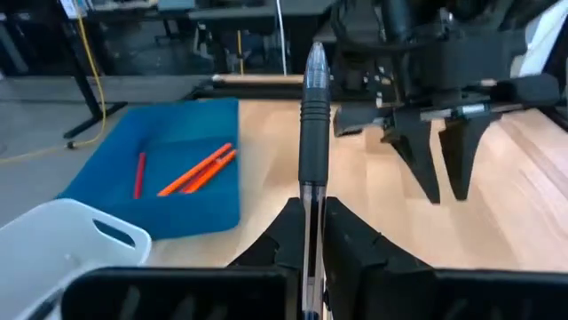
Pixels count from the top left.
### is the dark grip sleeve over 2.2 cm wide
no

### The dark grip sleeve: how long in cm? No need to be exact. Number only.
3

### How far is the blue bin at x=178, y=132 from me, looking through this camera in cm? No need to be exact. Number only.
51

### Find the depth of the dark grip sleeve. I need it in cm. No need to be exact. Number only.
11

